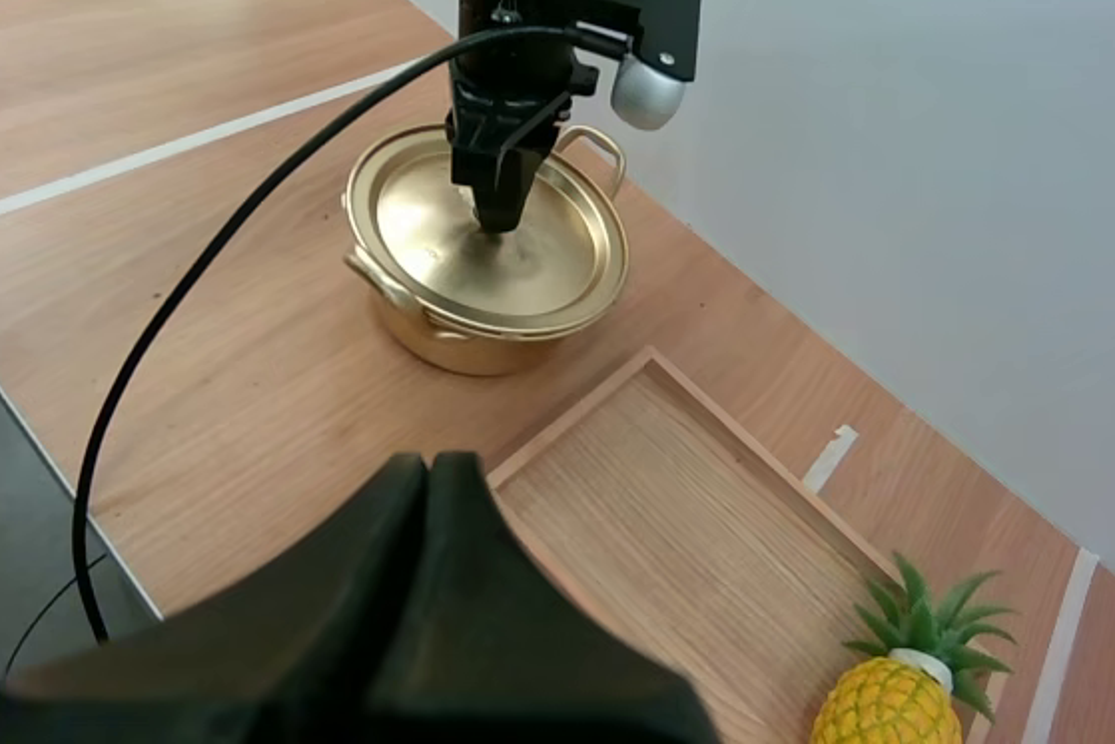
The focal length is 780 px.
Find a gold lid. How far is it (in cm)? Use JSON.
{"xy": [541, 280], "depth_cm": 43.9}
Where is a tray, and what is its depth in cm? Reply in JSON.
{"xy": [661, 515], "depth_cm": 43.2}
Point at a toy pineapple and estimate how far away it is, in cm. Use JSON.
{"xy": [890, 699], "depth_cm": 34.1}
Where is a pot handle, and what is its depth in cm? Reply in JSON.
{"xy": [621, 160], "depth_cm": 50.9}
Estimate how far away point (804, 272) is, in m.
0.57
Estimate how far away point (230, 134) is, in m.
0.55
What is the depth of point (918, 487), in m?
0.51
